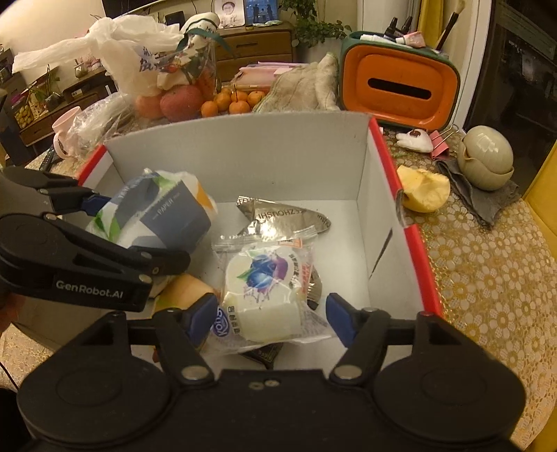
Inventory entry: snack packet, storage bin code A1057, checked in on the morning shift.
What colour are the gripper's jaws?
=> The gripper's jaws are black.
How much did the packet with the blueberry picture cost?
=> Can't tell from the photo.
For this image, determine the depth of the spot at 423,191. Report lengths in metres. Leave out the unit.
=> 0.238
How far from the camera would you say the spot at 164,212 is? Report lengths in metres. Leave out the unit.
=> 0.168
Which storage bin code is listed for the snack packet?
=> A1057
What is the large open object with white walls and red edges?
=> It is an open box.
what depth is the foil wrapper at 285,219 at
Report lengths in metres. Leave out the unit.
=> 0.216
